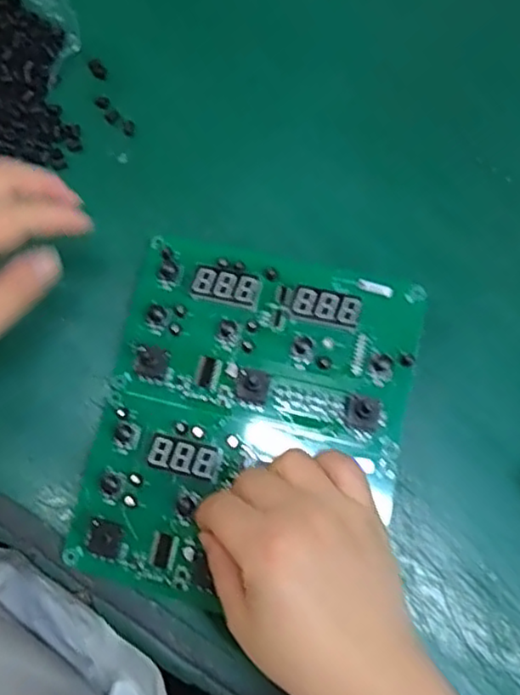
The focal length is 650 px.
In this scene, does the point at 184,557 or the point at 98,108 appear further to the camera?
the point at 98,108

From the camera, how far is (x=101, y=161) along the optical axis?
41.5 centimetres

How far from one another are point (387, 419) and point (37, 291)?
0.664 ft

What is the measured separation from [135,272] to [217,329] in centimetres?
6.4

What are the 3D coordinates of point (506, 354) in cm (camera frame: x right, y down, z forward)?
(14.8, 0.2, 43.0)

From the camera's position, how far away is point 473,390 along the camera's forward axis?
1.387 ft

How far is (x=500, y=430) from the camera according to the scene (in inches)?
16.47

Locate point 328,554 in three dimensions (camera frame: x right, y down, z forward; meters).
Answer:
(0.027, 0.087, 0.291)

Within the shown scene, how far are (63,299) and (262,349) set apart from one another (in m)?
0.129

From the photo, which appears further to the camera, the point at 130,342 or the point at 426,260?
the point at 426,260

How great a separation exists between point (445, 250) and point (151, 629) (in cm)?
29.2

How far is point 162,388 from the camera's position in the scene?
0.381 m

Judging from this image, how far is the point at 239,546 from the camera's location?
30.0 centimetres

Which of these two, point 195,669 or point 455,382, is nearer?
point 195,669

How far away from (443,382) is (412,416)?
29mm

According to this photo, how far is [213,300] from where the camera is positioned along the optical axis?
385 mm

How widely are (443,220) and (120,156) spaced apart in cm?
21.7

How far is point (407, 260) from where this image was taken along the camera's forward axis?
433mm

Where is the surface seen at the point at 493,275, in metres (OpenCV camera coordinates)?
(0.145, -0.048, 0.440)

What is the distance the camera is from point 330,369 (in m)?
0.385

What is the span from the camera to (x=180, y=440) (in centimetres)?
36.5
